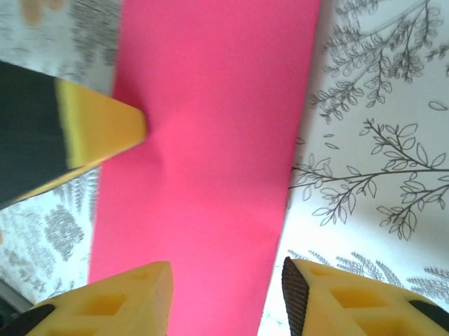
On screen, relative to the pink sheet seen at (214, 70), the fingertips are lower.
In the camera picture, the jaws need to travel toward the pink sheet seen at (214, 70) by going up.
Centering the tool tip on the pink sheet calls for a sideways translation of 0.6 centimetres to the left.
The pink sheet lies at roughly 12.9 centimetres from the camera.
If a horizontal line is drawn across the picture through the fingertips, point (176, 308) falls below it.
